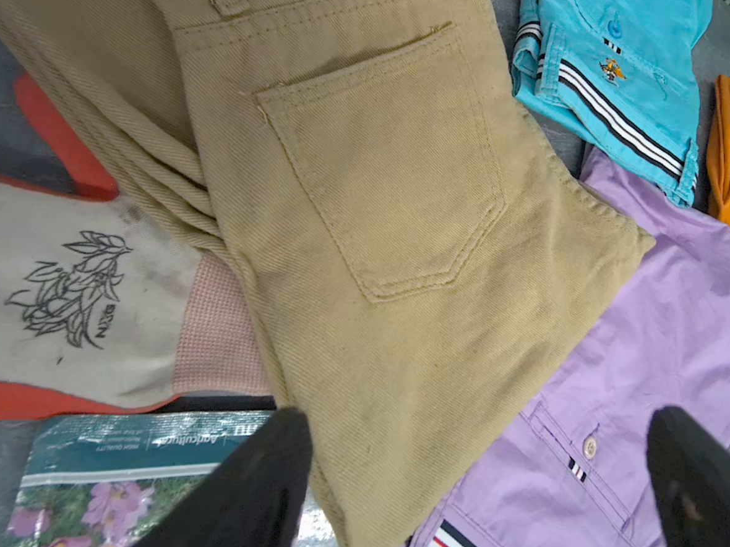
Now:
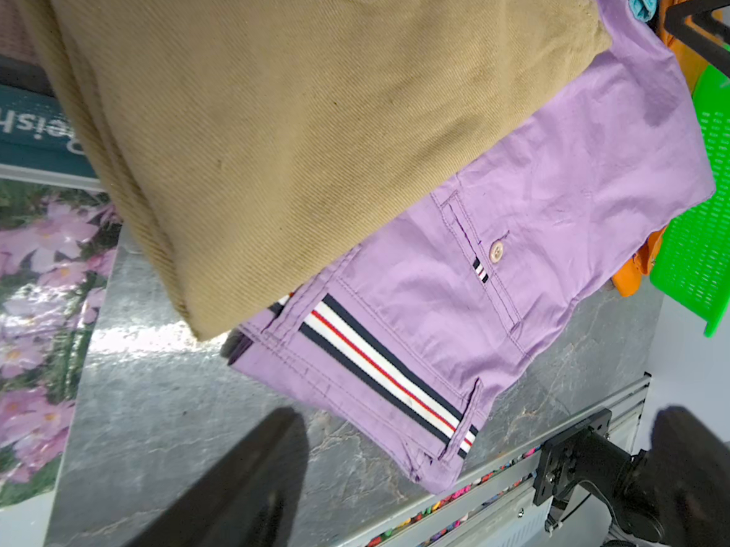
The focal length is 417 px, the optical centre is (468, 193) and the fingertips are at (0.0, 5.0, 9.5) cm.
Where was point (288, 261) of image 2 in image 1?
[413, 503]
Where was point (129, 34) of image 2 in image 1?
[322, 390]
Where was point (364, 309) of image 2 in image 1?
[474, 529]
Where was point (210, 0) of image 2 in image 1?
[358, 340]
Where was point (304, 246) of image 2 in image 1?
[423, 487]
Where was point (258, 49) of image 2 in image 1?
[385, 354]
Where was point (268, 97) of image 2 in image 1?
[393, 384]
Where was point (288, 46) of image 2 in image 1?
[403, 339]
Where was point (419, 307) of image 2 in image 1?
[522, 519]
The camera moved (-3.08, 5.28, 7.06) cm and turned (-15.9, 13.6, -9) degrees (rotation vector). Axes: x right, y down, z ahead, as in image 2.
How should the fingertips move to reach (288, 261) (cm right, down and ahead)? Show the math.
Match in image 1: (413, 503)
Lens distortion: small, but non-square pixels can throw off triangulation
Estimated depth ≈ 16.1 cm
Right of the camera = (x − centre x) × depth / focal length = (288 − 468) × 16.1 / 417 = -6.9 cm
Down from the camera = (y − centre y) × depth / focal length = (261 − 193) × 16.1 / 417 = 2.6 cm
From the fingertips = (right, down, depth) − fingertips = (-6.9, 2.6, 16.1) − (0.0, 5.0, 9.5) = (-6.9, -2.4, 6.6) cm
Between the fingers? no
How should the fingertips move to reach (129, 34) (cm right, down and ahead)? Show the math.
Match in image 1: (322, 390)
Lens distortion: small, but non-square pixels can throw off triangulation
Estimated depth ≈ 10.8 cm
Right of the camera ≈ -8.8 cm
Down from the camera ≈ -3.9 cm
From the fingertips = (right, down, depth) − fingertips = (-8.8, -3.9, 10.8) − (0.0, 5.0, 9.5) = (-8.8, -8.9, 1.3) cm
Between the fingers? no
